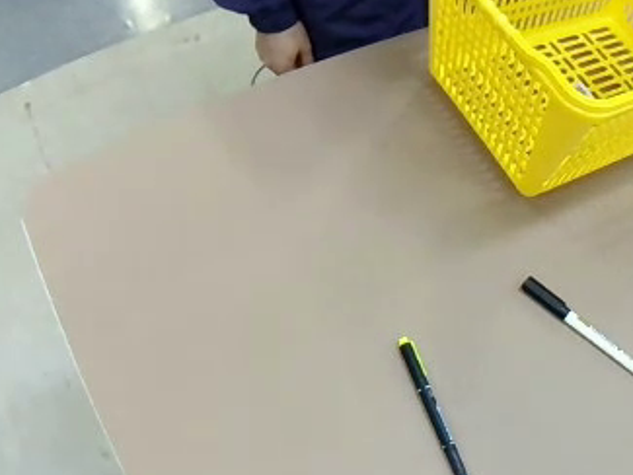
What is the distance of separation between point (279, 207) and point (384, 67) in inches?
8.33

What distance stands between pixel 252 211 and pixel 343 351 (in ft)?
0.52

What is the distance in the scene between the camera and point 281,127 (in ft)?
2.31

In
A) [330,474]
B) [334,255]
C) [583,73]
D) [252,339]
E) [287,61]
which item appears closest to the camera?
[330,474]

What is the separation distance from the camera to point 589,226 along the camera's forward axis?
66.4 cm

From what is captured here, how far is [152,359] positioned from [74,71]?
1557mm

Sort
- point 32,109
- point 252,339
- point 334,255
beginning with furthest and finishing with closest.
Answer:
point 32,109, point 334,255, point 252,339

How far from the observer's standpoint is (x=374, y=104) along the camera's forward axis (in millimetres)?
725

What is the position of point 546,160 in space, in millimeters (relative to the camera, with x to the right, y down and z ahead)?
(202, -71, 603)

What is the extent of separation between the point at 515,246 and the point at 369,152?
0.556ft

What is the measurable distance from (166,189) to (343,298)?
0.20 m

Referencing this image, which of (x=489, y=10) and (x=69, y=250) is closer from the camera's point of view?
(x=489, y=10)

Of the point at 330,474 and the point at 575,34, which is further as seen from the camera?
the point at 575,34

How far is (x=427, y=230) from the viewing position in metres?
0.65

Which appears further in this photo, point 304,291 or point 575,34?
point 575,34

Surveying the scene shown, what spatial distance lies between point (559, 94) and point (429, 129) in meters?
0.22

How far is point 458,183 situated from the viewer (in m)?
0.68

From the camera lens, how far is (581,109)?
0.50m

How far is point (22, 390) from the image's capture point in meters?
1.45

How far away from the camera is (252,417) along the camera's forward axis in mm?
559

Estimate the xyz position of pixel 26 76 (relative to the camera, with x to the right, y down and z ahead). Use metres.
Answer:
(-0.842, -0.475, 1.902)

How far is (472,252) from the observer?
644mm

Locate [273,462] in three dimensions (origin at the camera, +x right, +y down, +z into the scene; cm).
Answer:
(-3.6, 17.7, 54.2)
